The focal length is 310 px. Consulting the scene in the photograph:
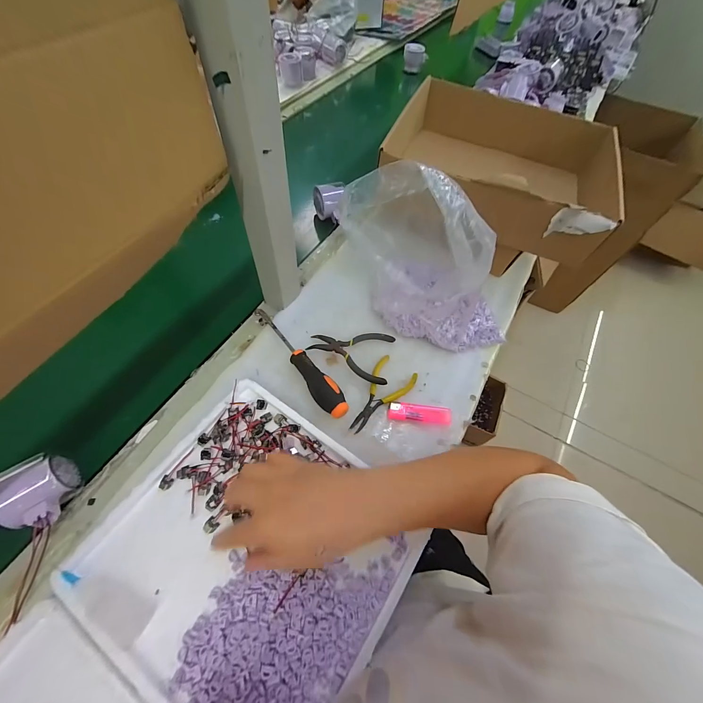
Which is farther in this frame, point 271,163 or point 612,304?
point 612,304

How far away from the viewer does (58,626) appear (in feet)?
0.889

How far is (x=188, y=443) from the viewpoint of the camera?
1.154 ft

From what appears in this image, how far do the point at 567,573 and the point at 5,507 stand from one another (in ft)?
1.548

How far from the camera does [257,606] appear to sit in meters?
0.283

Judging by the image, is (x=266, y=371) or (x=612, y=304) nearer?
(x=266, y=371)

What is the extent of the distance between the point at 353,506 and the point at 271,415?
0.152 meters

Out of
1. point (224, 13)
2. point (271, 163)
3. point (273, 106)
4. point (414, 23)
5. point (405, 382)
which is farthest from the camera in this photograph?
point (414, 23)

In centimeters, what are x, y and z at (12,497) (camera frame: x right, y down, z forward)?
(-32.8, 14.2, 30.3)

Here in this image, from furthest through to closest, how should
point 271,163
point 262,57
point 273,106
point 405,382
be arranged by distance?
point 405,382 > point 271,163 > point 273,106 > point 262,57

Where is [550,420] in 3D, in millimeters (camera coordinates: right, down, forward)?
(762, 263, 1196)

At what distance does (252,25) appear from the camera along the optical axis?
21.5cm

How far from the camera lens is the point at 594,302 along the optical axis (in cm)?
188.4

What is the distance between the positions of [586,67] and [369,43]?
0.604 meters

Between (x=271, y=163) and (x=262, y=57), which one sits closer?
(x=262, y=57)

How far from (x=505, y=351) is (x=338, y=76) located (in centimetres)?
182.7

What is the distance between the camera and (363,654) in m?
0.273

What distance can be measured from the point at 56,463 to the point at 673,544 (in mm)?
1731

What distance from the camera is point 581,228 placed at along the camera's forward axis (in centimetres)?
39.5

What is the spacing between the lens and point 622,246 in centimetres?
107.1

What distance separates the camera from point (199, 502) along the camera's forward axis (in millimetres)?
325

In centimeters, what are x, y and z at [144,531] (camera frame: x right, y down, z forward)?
(-20.5, 17.8, 31.0)

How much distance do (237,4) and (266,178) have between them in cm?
11.5
